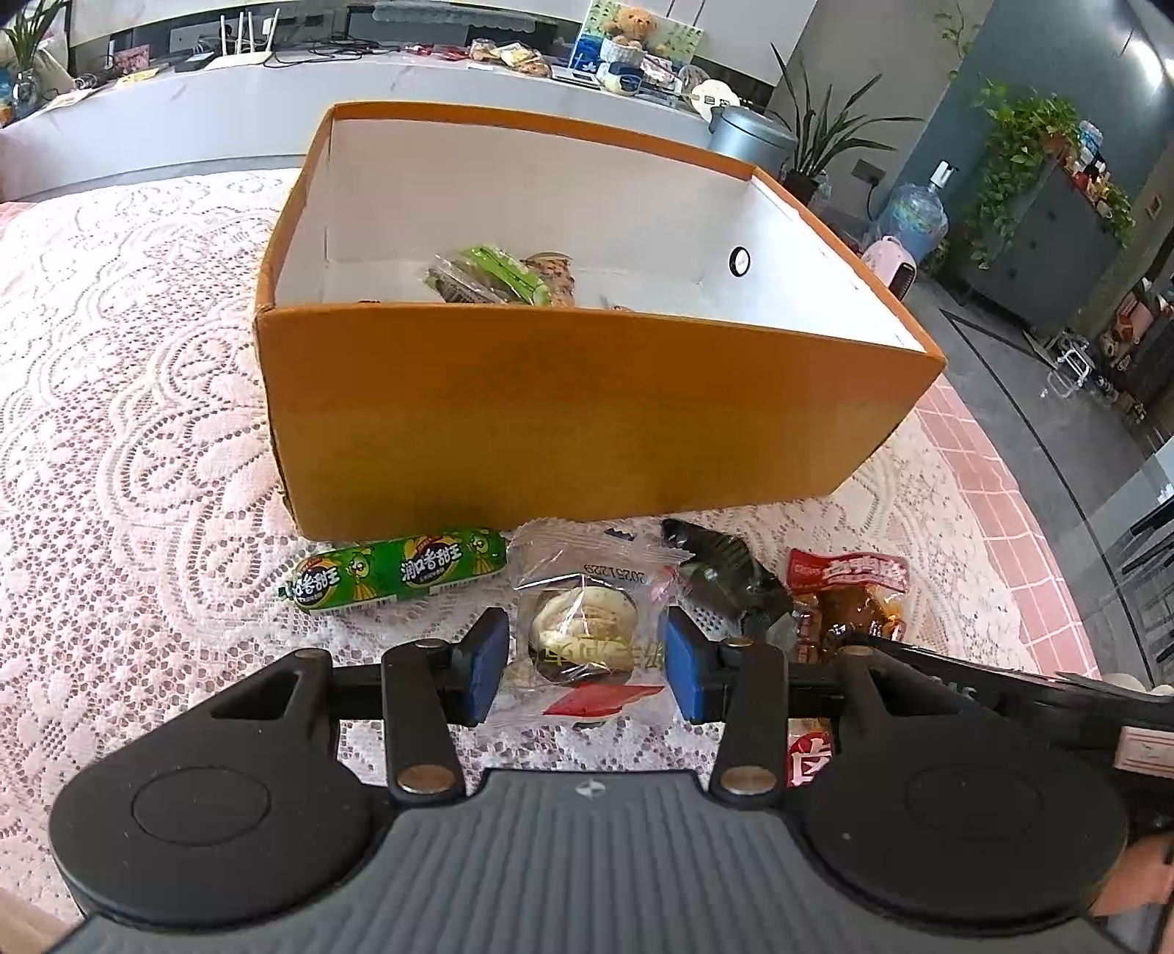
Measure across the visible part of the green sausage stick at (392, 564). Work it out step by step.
Actual span ~ 2.0 cm
Endpoints: (389, 541), (397, 598)
Span in the image = sqrt((397 - 389)**2 + (598 - 541)**2) = 58 px
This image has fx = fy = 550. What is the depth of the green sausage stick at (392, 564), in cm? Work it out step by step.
Depth = focal length * actual span / span in the image = 550 * 2.0 / 58 = 19.0 cm
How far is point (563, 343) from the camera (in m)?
0.152
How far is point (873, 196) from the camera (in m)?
1.906
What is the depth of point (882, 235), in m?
1.918
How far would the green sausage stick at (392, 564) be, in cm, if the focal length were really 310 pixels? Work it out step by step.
Depth = focal length * actual span / span in the image = 310 * 2.0 / 58 = 10.7 cm
